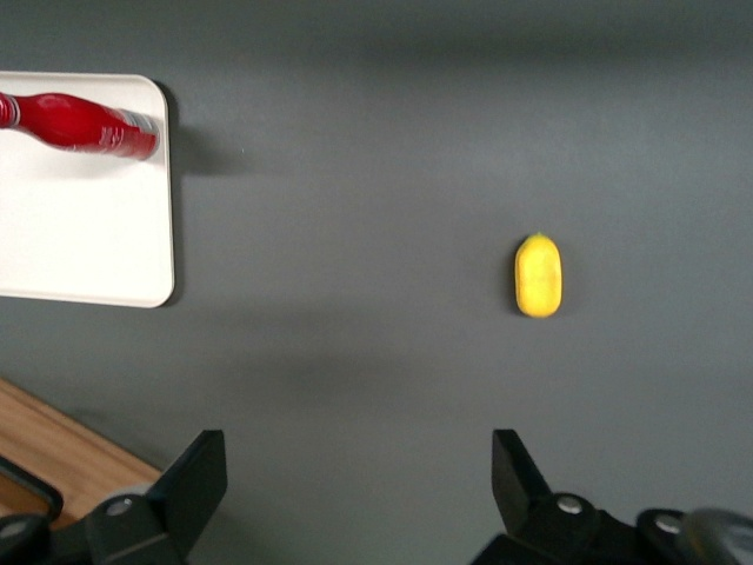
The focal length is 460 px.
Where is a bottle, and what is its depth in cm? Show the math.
Pixel: (84, 123)
Edges: (71, 151), (84, 100)
Apparent size = √((84 - 71)² + (151 - 100)²) = 53 px
True size ≈ 4.9 cm
Depth = focal length · true size / apparent size = 460 · 4.9 / 53 = 42.5 cm
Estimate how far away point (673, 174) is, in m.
0.47
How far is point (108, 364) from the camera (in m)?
0.58
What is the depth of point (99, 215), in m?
0.54
